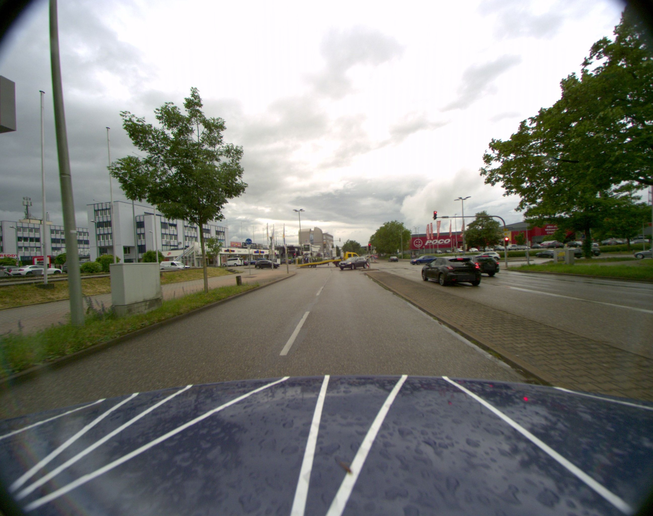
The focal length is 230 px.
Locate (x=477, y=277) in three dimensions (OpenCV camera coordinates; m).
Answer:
(6.53, 0.76, 10.04)

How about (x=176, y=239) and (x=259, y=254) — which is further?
(x=259, y=254)

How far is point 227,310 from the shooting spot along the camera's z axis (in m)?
7.86

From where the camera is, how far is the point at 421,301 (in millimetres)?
8075

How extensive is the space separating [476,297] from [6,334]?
13.9m

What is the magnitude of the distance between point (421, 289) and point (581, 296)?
17.6 ft

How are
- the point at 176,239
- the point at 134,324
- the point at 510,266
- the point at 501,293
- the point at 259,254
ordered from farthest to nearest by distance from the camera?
the point at 259,254 > the point at 176,239 > the point at 510,266 > the point at 501,293 > the point at 134,324

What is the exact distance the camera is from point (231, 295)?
987 centimetres

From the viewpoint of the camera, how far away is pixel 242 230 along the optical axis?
64.7 metres

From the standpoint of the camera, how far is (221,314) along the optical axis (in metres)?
7.19

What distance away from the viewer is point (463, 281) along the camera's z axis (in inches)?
397

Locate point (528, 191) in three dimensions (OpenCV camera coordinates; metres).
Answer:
(10.79, -3.70, 12.30)

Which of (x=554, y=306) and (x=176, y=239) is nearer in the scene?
(x=554, y=306)

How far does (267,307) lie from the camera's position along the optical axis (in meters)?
7.98

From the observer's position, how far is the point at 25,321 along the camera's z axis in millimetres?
6542

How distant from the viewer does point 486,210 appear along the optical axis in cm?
4606

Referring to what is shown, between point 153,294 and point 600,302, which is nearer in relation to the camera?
point 153,294

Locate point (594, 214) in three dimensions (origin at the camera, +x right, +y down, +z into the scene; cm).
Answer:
(2545, -438, 2187)

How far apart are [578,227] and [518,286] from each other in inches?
926

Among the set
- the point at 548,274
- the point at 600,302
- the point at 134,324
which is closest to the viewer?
the point at 134,324

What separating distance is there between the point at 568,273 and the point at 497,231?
32758mm

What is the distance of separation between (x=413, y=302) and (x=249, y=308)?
5711 mm

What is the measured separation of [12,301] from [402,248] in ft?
256
